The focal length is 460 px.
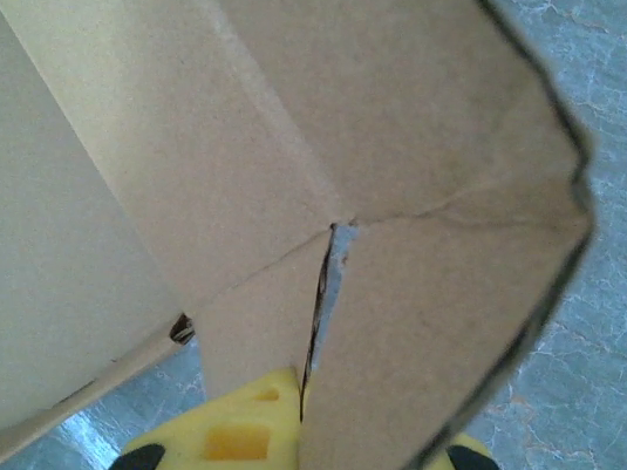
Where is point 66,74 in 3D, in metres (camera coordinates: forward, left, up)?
(0.250, 0.139, 0.090)

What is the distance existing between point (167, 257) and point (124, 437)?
4.25 inches

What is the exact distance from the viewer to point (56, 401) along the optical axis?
0.851 feet

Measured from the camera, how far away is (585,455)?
10.43 inches

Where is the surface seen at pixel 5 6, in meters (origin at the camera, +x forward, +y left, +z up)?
(0.259, 0.181, 0.134)

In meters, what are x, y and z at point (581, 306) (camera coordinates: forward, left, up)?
(0.266, -0.154, -0.041)

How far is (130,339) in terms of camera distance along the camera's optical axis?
0.854 feet

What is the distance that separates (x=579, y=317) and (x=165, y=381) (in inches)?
9.48

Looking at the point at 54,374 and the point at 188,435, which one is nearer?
the point at 188,435

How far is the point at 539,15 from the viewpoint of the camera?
0.877 ft

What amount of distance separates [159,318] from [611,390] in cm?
26.1

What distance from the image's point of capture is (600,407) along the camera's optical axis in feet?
0.870

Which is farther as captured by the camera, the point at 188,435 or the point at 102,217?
the point at 102,217

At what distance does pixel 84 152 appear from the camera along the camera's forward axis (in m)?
0.262

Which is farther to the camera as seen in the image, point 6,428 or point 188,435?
point 6,428

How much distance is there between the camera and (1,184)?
260 mm

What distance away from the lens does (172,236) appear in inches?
9.70

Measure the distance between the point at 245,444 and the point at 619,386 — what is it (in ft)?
0.894

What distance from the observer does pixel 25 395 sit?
260mm

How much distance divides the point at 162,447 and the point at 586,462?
28.5 centimetres
